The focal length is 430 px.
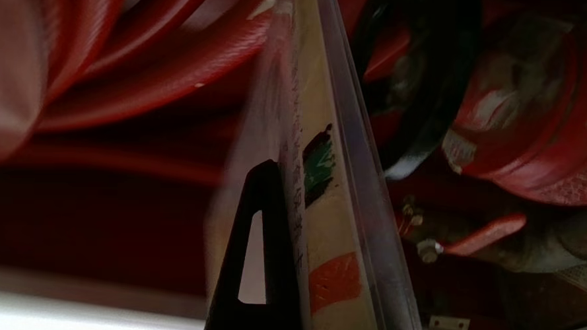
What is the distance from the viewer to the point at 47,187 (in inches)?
12.40

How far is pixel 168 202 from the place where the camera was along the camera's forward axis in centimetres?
34.4

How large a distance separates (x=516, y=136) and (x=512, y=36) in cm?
4.9

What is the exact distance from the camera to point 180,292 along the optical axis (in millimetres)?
324

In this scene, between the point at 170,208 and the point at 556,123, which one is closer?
the point at 556,123

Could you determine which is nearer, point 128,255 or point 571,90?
point 571,90

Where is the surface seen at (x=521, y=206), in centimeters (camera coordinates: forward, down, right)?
(40.0, 3.8, 20.1)

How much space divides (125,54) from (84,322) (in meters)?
0.205

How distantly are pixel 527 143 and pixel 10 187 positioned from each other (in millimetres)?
342

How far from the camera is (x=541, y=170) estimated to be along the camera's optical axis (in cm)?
22.9

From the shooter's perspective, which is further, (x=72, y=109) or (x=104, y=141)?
(x=104, y=141)

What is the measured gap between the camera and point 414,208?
1.191ft

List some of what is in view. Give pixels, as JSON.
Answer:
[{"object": "card", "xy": [334, 228]}]

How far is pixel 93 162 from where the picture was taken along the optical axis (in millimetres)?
317

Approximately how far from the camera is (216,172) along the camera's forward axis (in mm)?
339

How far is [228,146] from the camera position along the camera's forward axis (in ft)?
1.112

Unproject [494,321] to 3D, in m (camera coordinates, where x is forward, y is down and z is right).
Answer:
(0.423, 0.151, 0.192)

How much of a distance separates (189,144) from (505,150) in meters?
0.221
